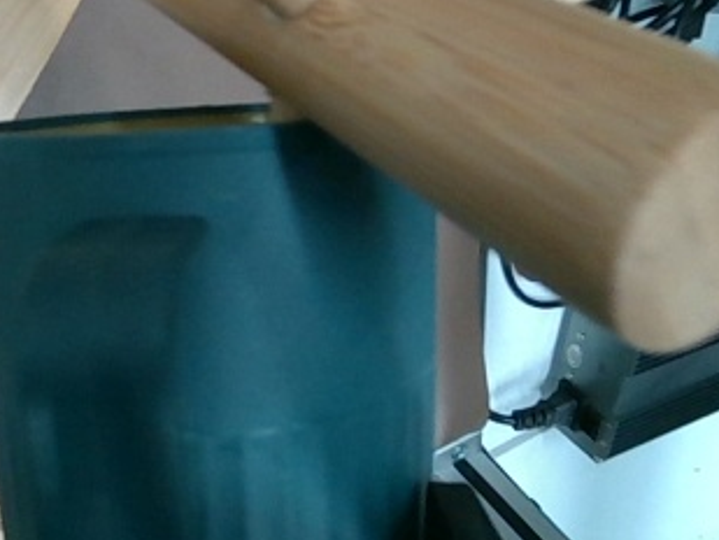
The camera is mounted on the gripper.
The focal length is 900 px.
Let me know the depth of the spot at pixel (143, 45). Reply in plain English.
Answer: Looks like 34.7 centimeters.
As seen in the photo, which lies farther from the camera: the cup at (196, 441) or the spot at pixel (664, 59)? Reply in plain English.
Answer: the cup at (196, 441)
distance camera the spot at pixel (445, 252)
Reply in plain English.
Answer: Looks like 52.5 centimeters.
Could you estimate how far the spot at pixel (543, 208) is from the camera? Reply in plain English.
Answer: I'd say 7.6 centimeters.
